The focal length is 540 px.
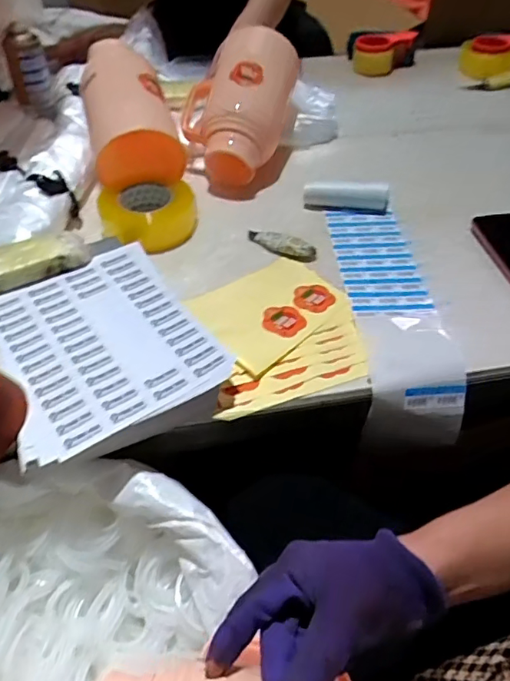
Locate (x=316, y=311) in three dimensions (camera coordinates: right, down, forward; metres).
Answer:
(0.079, -0.037, 0.681)

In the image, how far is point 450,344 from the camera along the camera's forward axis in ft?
2.08

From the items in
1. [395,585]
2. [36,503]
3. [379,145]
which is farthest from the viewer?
[379,145]

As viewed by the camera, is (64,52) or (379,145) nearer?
(379,145)

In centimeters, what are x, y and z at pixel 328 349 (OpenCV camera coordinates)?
(8.7, 1.1, 63.9)

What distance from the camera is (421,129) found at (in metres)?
1.04

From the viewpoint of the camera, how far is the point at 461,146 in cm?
104.4

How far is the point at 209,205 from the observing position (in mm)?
829

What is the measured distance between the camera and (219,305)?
655 mm

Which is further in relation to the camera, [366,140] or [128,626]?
[366,140]

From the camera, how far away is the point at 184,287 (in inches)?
28.72

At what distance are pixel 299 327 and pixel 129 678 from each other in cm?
40.7

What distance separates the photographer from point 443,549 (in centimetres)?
34.9

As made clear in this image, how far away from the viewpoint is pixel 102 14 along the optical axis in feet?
5.70

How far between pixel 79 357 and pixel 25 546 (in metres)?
0.21

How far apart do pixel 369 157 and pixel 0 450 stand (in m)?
0.82

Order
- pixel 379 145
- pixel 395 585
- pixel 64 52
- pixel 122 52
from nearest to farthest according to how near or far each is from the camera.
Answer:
pixel 395 585
pixel 122 52
pixel 379 145
pixel 64 52

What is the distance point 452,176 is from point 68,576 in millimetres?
857

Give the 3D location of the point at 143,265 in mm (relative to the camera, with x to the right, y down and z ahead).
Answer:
(-145, -97, 697)

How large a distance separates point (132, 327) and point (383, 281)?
338mm

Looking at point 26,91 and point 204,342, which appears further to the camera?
point 26,91

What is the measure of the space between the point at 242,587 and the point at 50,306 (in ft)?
1.25

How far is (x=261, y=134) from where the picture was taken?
84.4 cm
